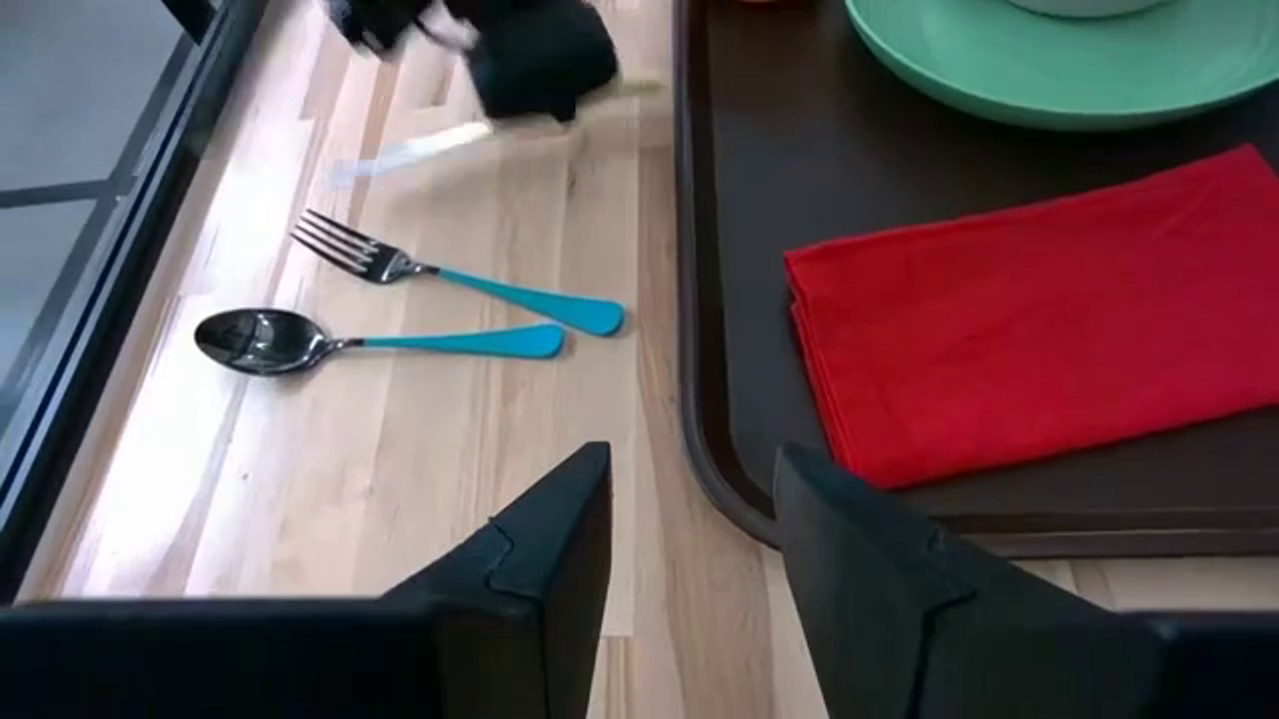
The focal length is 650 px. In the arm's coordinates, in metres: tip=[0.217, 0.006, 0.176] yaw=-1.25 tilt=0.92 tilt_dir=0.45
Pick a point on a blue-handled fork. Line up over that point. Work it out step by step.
Blue-handled fork: pixel (544, 302)
Where the gripper would land: (750, 643)
Error right in the picture ≈ -0.093 m
Error up in the picture ≈ 0.171 m
Picture right, in the arm's axes = (cos(yaw), sin(yaw)) = (cos(-1.25), sin(-1.25)) = (0.315, -0.949)
Picture up, in the arm's axes = (-sin(yaw), cos(yaw)) = (0.949, 0.315)
Move = error right · picture right + error up · picture up = -0.093 · (0.315, -0.949) + 0.171 · (0.949, 0.315) = (0.133, 0.142) m
Goal = tip + move = (0.217, 0.006) + (0.133, 0.142) = (0.350, 0.148) m
Distance to move = √(0.133² + 0.142²) = 0.195 m
Already lined up (within 0.02 m)? 0.195 ≥ 0.02, so no
